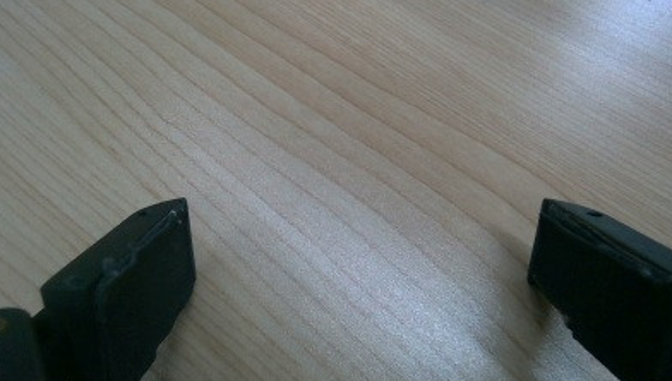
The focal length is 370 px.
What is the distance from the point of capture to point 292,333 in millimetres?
92

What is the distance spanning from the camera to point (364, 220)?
10.7 centimetres

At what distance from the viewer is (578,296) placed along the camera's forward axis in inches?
2.76

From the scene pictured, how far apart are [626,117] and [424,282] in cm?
9.2

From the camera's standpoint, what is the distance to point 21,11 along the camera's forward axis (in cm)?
14.7

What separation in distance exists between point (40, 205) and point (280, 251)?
0.073m

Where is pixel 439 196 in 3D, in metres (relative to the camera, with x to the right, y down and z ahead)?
(0.030, 0.002, 0.110)

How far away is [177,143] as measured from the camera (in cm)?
11.8

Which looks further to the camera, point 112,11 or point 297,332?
point 112,11

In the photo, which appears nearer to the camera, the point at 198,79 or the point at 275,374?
the point at 275,374

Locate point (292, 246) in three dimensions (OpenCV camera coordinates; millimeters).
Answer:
(-12, 15, 103)

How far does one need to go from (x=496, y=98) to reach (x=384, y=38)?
4.6 centimetres

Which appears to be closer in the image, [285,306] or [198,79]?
[285,306]

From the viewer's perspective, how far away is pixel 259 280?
0.098 meters

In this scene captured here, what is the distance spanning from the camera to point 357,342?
0.091 m

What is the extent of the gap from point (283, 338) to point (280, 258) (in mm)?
21

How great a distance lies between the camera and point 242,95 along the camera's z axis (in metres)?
0.128

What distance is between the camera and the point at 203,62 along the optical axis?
13.5 cm

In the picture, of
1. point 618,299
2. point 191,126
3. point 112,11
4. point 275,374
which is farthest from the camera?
point 112,11

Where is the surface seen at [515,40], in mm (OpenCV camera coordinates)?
(68, -57, 142)

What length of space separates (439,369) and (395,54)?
105 millimetres

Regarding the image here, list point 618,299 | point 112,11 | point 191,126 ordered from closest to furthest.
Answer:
point 618,299 < point 191,126 < point 112,11

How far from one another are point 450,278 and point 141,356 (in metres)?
0.074
